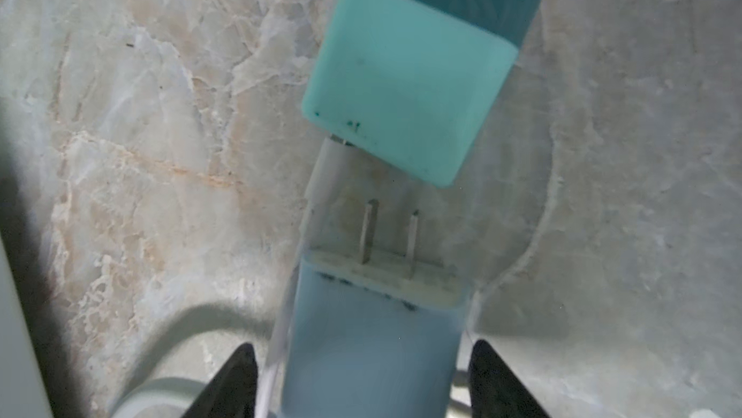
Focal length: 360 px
Wrist camera view: which way, up or down, to aim the gripper at the teal charger block at pixel x=433, y=15?
a) up
b) down
Answer: a)
Does the teal charger block at pixel x=433, y=15 lie on the left-hand or right-hand side of the gripper?
a) left
b) right
Answer: b)
how much further forward from fingertips to the teal charger block at pixel x=433, y=15
Answer: 0.02 m
